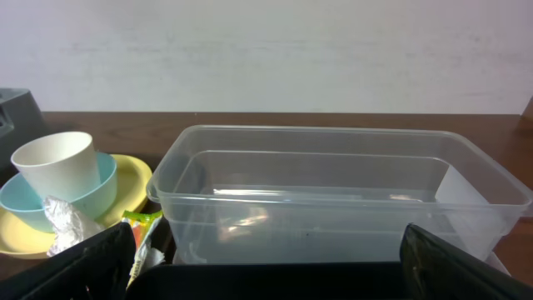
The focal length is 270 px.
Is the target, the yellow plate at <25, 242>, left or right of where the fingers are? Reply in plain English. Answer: The lateral correction needed for the yellow plate at <25, 242> is to the left.
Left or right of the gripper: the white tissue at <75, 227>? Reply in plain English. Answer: To bring the tool in line with the white tissue at <75, 227>, nudge it left.
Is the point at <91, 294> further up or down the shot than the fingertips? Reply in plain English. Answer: In the shot, the point at <91, 294> appears further down.
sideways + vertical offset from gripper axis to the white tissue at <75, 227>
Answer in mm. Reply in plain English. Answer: In the gripper's own frame, pointing the fingers straight at the white tissue at <75, 227> calls for a shift of 175 millimetres left and 98 millimetres down.
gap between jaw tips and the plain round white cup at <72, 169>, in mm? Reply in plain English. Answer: The distance from the fingertips to the plain round white cup at <72, 169> is 290 millimetres.
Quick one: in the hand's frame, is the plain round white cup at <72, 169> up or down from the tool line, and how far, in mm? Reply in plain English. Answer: For the arm to point straight at the plain round white cup at <72, 169>, its up/down shift in the gripper's own frame is 72 millimetres down.
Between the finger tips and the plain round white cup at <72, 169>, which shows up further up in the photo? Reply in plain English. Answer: In the photo, the plain round white cup at <72, 169> appears further up.
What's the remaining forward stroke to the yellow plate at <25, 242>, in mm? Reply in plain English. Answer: The forward distance from the fingertips along the gripper's axis to the yellow plate at <25, 242> is 150 millimetres.
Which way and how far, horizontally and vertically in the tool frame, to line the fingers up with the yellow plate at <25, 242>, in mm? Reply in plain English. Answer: To center the yellow plate at <25, 242> on the tool axis, the gripper moves 262 millimetres left and 144 millimetres down.
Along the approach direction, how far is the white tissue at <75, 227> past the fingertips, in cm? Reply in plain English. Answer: The forward distance from the fingertips along the gripper's axis to the white tissue at <75, 227> is 12.2 centimetres.
